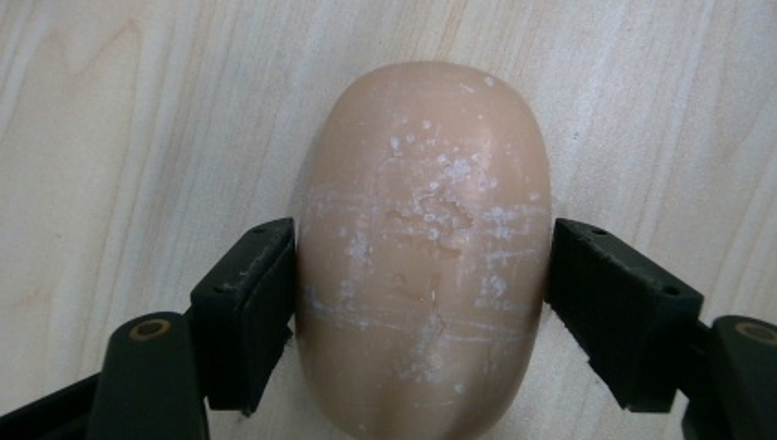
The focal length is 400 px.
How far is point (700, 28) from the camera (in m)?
0.106
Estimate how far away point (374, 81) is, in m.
0.083
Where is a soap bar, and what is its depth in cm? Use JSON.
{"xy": [424, 244], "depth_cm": 7.4}
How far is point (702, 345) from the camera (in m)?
0.064
